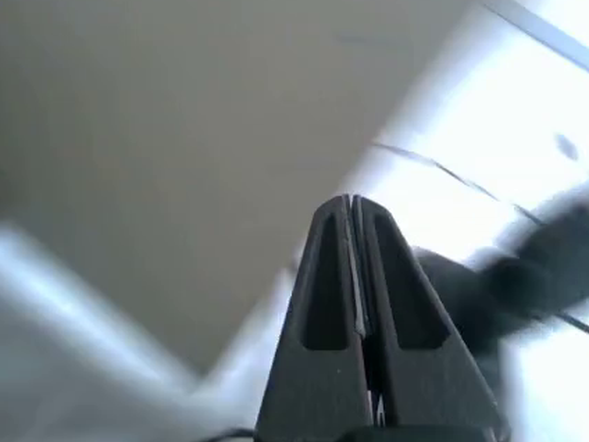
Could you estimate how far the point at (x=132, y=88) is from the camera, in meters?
The point at (x=132, y=88) sits about 0.416 meters away.

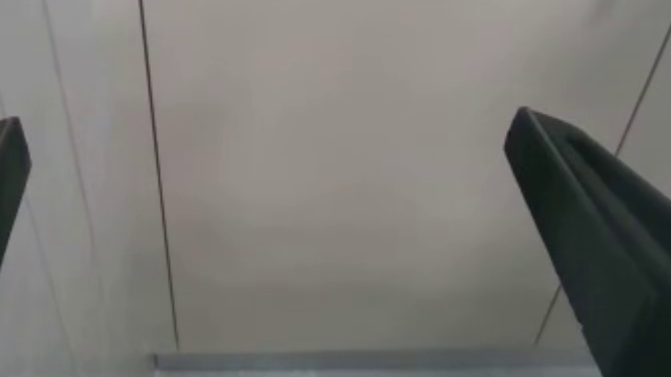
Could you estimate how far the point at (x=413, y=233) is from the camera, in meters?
The point at (x=413, y=233) sits about 0.618 meters away.

